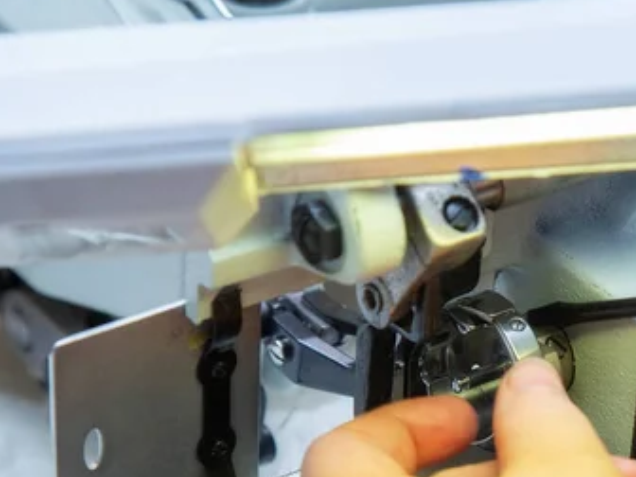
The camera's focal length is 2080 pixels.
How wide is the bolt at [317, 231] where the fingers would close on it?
1.4 centimeters
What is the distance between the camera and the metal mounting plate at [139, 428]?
52.9 centimeters
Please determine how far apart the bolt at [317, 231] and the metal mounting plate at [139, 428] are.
9.2 centimeters
